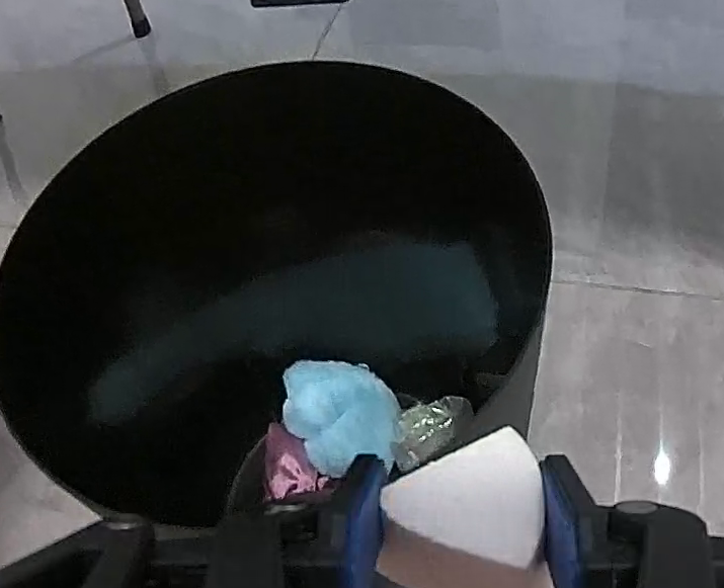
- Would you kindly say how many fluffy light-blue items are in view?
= Just one.
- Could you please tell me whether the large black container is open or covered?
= It is open.
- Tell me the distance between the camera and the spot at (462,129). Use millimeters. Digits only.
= 299
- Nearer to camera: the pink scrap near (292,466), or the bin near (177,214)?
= bin
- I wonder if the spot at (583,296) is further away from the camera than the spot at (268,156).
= yes
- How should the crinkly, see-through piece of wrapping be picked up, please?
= Please pinch it gently by a raised fold, as it looks light and may slip or crumple.
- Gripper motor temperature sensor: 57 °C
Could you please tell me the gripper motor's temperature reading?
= 57 °C
